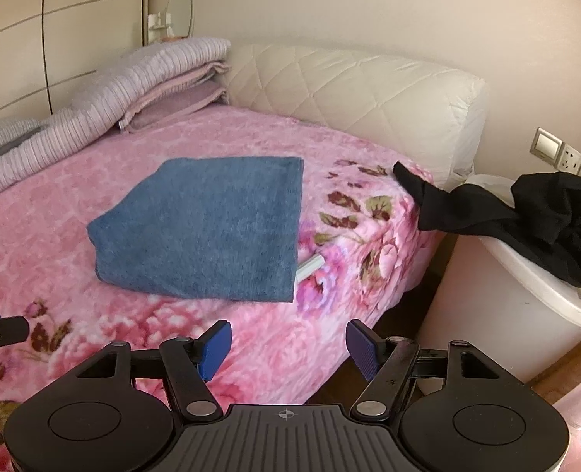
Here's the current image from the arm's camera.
distance camera the white hamper @ x=519, y=298
(in m)
0.389 m

How far apart are the white hamper @ x=519, y=298 and point x=525, y=346 in real space, point to point in m?
0.128 m

Which is more close to camera, point x=98, y=51 or the blue folded garment @ x=209, y=228?
The blue folded garment @ x=209, y=228

is point x=148, y=186 more distant from the lens than point x=57, y=297
Yes

Let me know the depth of the small white strip @ x=310, y=265. (in m)
0.352 m

